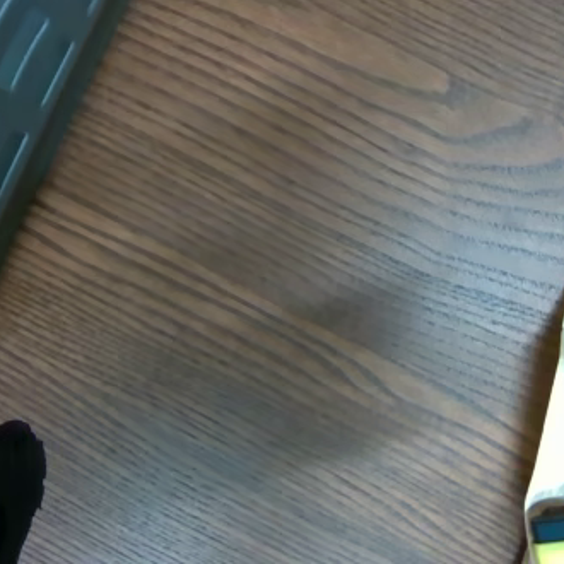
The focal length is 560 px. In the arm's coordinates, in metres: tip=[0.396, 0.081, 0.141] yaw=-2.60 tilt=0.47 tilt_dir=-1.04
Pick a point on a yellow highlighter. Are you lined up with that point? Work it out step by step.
Yellow highlighter: pixel (554, 527)
Where the gripper would land: (334, 341)
Gap right in the picture ≈ 0.086 m
Gap up in the picture ≈ -0.068 m
Picture right, in the arm's axes = (cos(yaw), sin(yaw)) = (cos(-2.60), sin(-2.60)) = (-0.857, -0.516)
Picture up, in the arm's axes = (-sin(yaw), cos(yaw)) = (0.516, -0.857)
Move = gap right × picture right + gap up × picture up = 0.086 × (-0.857, -0.516) + (-0.068) × (0.516, -0.857) = (-0.109, 0.014) m
Target = tip + move = (0.396, 0.081) + (-0.109, 0.014) = (0.287, 0.095) m
Length of the move = √((-0.109)² + 0.014²) = 0.110 m
Lined up (within 0.02 m)? 0.110 ≥ 0.02, so no
